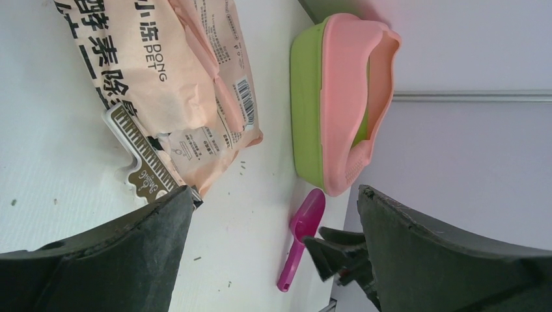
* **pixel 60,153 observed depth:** 9.8 inches
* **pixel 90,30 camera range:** 8.3 inches
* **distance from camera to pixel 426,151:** 35.4 inches
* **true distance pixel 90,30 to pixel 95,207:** 6.6 inches
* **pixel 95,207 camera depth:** 11.0 inches
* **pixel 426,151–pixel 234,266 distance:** 28.6 inches
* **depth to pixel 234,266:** 18.7 inches
